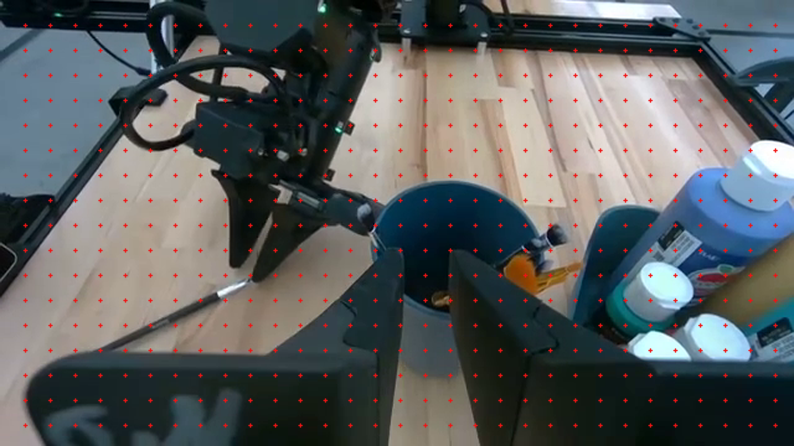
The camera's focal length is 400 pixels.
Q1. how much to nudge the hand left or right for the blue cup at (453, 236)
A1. right 0.025 m

